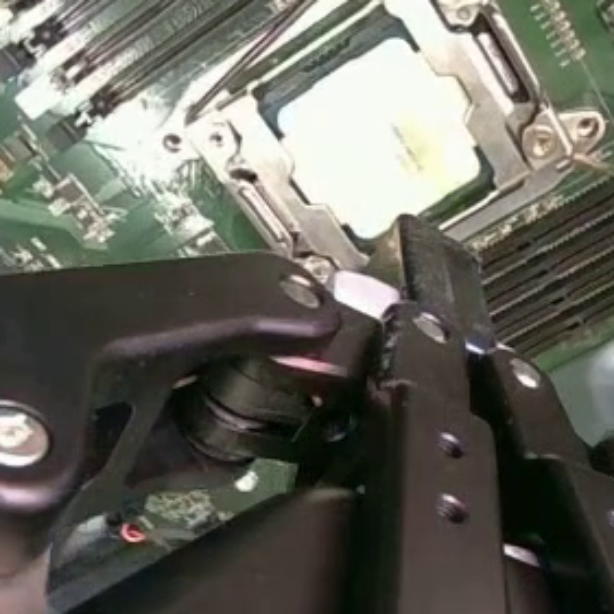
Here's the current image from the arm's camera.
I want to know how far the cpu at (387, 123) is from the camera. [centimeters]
22.3 centimeters
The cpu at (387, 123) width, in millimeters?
49 millimeters
